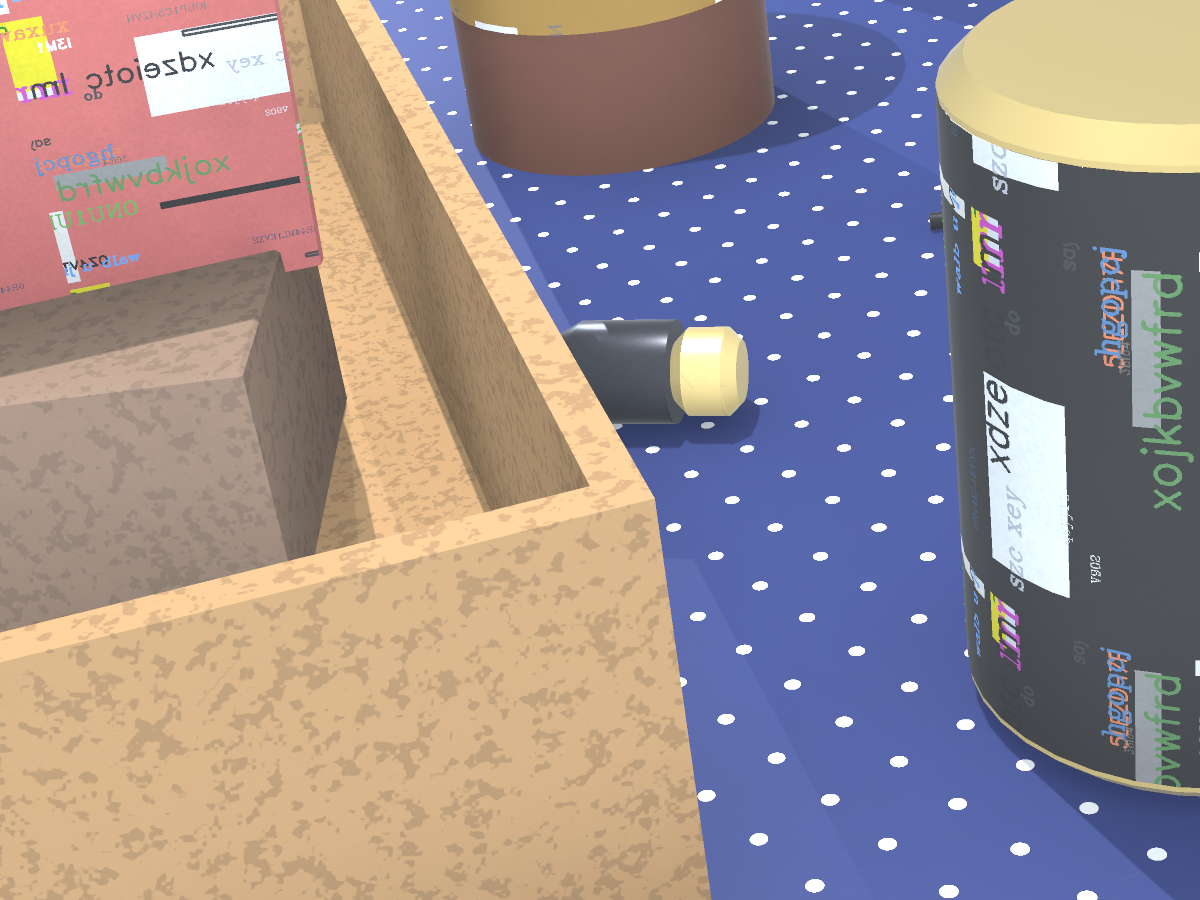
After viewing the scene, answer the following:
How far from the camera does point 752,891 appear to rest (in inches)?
12.44

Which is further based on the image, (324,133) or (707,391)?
(324,133)

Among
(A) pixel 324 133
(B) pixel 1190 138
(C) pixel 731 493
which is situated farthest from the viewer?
(A) pixel 324 133

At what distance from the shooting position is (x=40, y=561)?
385 mm

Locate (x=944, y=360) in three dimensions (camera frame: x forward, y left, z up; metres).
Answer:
(0.453, -0.074, 0.019)

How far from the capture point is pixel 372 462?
44.1 centimetres

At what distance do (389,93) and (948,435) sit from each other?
13.3 centimetres

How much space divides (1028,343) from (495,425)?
11.2 centimetres

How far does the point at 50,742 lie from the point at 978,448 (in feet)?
0.46

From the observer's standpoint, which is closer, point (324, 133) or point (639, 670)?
point (639, 670)

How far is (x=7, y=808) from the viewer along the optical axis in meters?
0.27

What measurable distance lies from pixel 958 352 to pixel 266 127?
0.489 feet

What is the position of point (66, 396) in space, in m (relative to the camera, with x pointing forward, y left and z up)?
(0.368, 0.094, 0.009)

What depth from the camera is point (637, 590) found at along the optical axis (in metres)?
0.28

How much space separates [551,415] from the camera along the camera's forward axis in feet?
0.98

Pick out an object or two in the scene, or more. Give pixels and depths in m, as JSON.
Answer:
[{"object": "plug", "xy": [660, 368], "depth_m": 0.430}]

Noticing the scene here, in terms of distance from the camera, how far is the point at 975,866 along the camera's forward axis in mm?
314

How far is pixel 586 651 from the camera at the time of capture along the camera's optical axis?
0.28 meters
